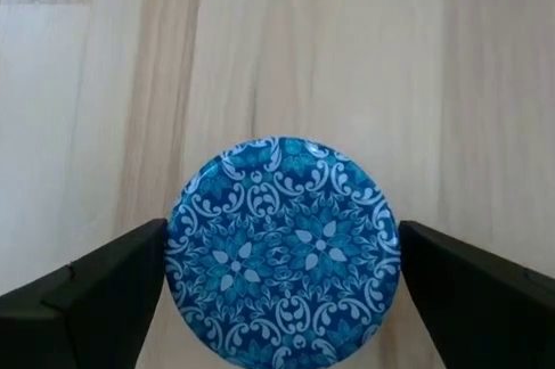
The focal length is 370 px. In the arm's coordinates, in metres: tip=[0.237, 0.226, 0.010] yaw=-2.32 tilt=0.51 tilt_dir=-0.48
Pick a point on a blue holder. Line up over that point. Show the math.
Blue holder: at (283, 256)
Where the gripper would land: (289, 237)
Offset right in the image ≈ 0.000 m
Offset up in the image ≈ -0.004 m
Image right, in the arm's axes = (cos(yaw), sin(yaw)) = (cos(-2.32), sin(-2.32)) = (-0.681, -0.732)
Image up, in the arm's axes = (-sin(yaw), cos(yaw)) = (0.732, -0.681)
Move = offset right * image right + offset up * image up = 0.000 * (-0.681, -0.732) + (-0.004) * (0.732, -0.681) = (-0.003, 0.003) m
Target = tip + move = (0.237, 0.226) + (-0.003, 0.003) = (0.234, 0.229) m
Length of the move = sqrt((-0.003)^2 + 0.003^2) = 0.004 m
Lined up before the move (within 0.02 m)? 0.004 < 0.02, so yes
